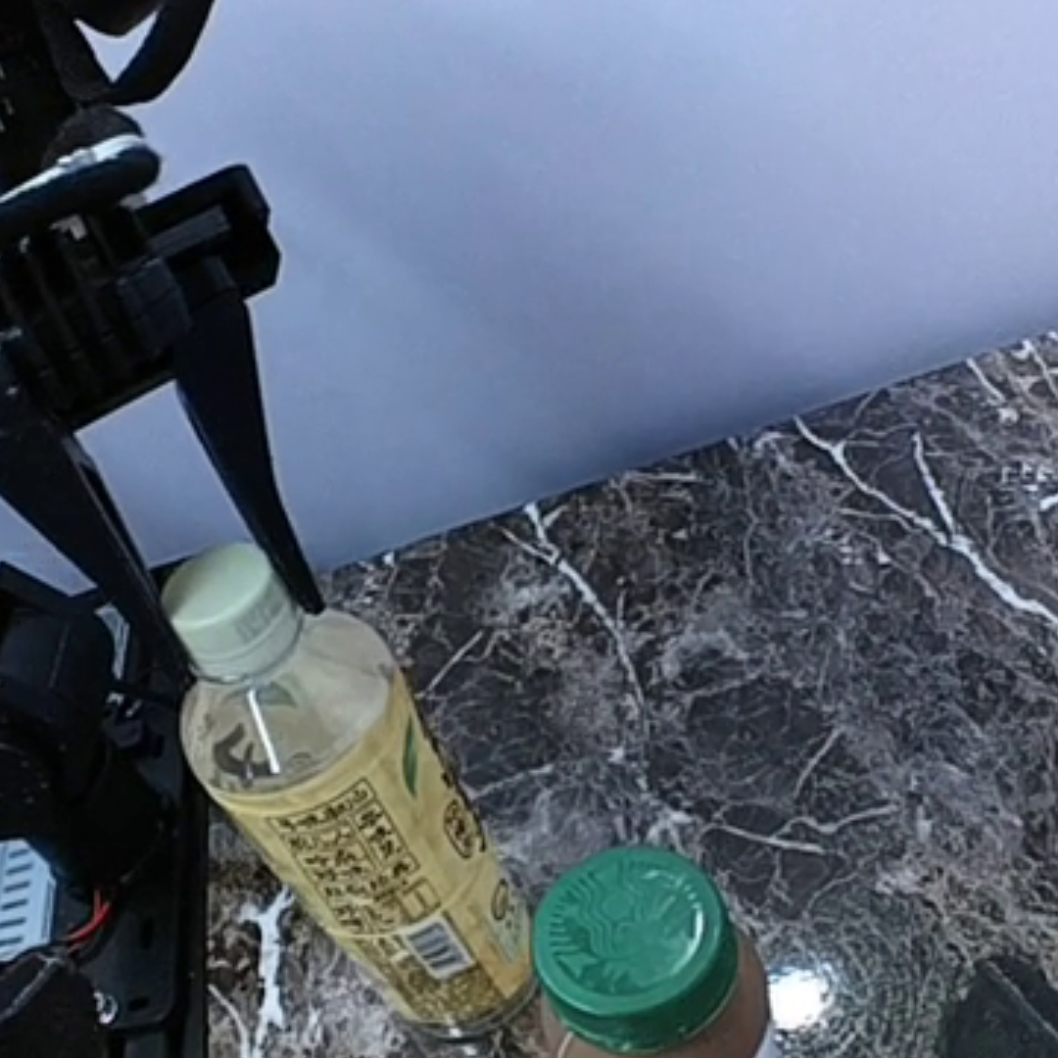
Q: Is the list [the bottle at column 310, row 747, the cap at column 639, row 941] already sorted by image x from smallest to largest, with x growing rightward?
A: Yes
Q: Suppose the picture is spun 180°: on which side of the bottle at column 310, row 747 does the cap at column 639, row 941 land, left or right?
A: Left
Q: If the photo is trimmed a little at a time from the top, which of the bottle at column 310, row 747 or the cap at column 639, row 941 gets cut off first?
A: The bottle
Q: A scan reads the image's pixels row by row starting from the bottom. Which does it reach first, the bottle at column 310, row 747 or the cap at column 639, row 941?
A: The cap
